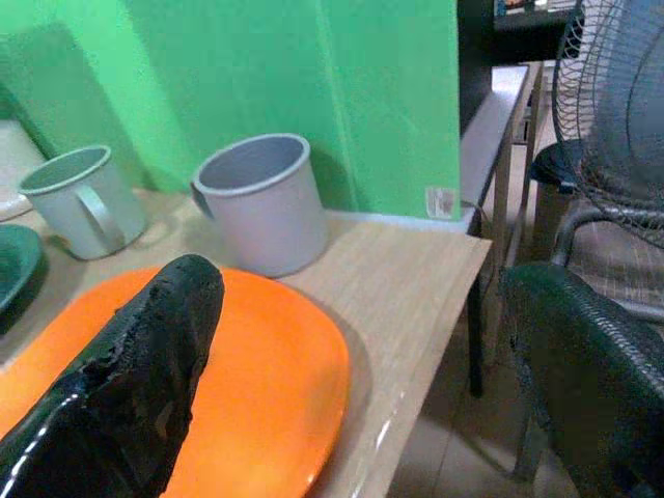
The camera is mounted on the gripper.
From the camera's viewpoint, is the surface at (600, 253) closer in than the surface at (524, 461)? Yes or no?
yes
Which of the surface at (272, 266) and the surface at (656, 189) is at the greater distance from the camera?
the surface at (656, 189)
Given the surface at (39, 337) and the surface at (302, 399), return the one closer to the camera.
the surface at (302, 399)
